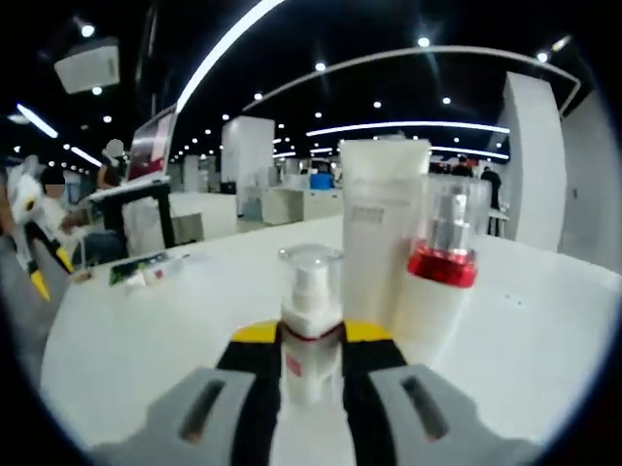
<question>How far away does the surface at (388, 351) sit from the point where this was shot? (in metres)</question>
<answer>around 0.071 metres</answer>
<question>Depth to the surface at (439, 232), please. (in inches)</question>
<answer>around 3.3 inches</answer>
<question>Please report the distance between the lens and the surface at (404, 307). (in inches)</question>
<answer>around 3.5 inches</answer>
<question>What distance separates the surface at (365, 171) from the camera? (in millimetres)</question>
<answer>around 115 millimetres</answer>
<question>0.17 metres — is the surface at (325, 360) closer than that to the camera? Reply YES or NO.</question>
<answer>YES</answer>
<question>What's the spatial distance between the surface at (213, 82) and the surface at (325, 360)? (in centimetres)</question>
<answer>around 424.9 centimetres</answer>
